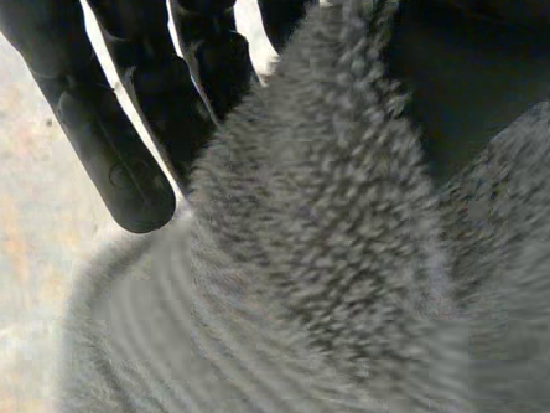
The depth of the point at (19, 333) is 0.545 m.
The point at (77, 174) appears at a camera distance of 0.619 m.
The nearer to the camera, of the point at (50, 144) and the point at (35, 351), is the point at (35, 351).
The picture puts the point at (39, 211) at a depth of 0.599 m.
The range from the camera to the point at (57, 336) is 0.548 m.
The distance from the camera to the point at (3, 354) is 0.536 m.
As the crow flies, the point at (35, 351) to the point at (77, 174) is 0.221 m.
